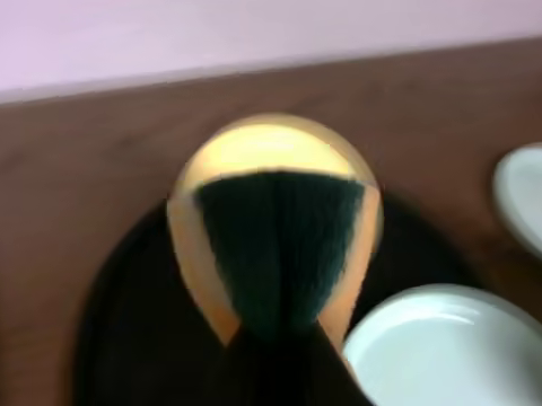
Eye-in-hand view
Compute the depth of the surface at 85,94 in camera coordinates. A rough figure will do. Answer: 442 mm
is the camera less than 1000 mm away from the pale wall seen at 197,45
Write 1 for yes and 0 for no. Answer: 1
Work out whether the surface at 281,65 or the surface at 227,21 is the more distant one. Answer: The surface at 281,65
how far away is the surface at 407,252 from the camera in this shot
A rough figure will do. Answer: 374 mm
